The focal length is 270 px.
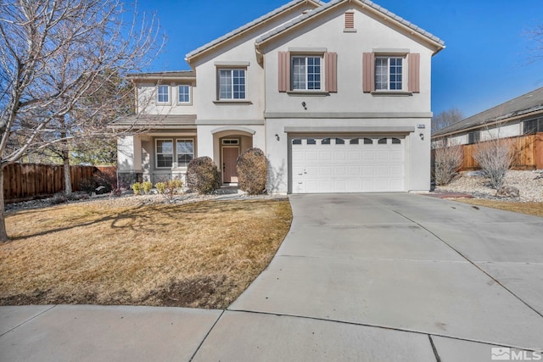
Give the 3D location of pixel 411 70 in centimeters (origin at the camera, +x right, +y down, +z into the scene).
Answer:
(600, -474, 1147)

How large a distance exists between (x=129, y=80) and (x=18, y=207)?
7.76 meters

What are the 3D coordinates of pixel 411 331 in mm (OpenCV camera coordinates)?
(1283, 1389, 2451)

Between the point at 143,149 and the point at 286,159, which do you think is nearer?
the point at 286,159

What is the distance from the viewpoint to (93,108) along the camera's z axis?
19.1 ft

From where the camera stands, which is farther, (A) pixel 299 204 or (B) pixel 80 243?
(A) pixel 299 204

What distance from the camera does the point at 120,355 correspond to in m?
2.23

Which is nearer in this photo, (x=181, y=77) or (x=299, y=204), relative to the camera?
(x=299, y=204)

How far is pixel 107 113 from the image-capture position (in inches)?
242

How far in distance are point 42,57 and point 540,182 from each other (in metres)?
18.2

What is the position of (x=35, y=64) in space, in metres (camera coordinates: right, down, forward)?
(-4.44, -2.20, 5.01)

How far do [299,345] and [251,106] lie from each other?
11.6 meters

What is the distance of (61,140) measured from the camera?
5.57 meters

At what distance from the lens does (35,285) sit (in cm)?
360

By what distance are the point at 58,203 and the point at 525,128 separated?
1038 inches

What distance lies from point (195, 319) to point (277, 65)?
1079 cm

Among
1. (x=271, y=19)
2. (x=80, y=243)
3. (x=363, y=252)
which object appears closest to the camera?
(x=363, y=252)

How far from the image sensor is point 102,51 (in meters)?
5.53

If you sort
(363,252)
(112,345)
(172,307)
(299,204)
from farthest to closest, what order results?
1. (299,204)
2. (363,252)
3. (172,307)
4. (112,345)

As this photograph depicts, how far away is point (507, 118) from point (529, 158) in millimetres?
4294

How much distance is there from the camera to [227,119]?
1262cm

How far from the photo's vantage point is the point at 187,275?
12.2 feet

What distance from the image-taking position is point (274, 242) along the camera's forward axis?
500 centimetres
